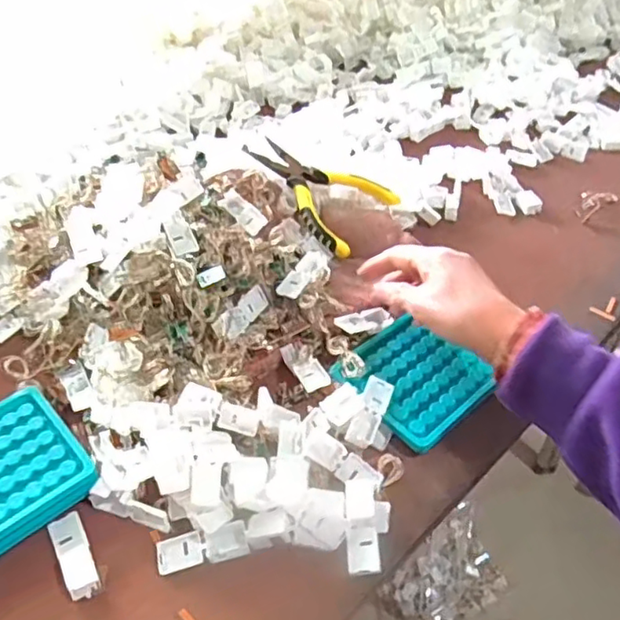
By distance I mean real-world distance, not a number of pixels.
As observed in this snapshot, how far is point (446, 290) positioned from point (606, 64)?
27.42 inches

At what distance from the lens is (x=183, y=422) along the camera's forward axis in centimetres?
41.7

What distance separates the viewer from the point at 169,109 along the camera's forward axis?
2.503ft

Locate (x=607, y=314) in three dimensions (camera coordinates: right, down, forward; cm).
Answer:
(25.8, 0.4, 53.9)

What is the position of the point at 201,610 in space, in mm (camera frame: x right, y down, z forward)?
(-63, 174, 359)

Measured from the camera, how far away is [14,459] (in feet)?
1.338

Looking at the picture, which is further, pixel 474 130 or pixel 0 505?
pixel 474 130

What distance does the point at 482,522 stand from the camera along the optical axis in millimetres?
1109

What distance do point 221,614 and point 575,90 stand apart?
77.1 centimetres

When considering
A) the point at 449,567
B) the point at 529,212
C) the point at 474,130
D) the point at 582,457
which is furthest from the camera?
the point at 449,567

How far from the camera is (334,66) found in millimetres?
885

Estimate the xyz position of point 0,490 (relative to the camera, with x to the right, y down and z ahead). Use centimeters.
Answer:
(-19.5, 11.4, 39.2)

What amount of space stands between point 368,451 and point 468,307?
123 millimetres

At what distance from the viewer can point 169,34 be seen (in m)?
0.848

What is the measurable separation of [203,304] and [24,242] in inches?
7.15

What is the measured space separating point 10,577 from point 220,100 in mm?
592

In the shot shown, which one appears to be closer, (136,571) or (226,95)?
(136,571)

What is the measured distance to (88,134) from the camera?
722mm

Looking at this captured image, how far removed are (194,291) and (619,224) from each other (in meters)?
0.448

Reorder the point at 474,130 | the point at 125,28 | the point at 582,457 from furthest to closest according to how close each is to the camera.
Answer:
the point at 125,28
the point at 474,130
the point at 582,457

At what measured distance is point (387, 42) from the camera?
2.981ft

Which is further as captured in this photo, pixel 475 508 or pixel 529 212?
pixel 475 508

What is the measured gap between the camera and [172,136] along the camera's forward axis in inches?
28.67
